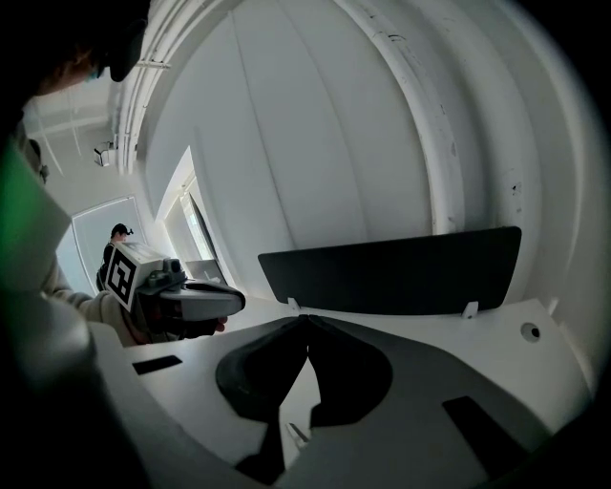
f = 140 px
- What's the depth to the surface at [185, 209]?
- Approx. 127.3 cm
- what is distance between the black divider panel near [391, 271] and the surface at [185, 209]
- Approx. 185.7 cm
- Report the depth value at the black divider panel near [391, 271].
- Approx. 32.3 cm
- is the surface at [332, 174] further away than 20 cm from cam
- Yep
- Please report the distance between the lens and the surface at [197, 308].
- Approx. 13.4 cm
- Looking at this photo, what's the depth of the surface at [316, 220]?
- Approx. 51.2 cm
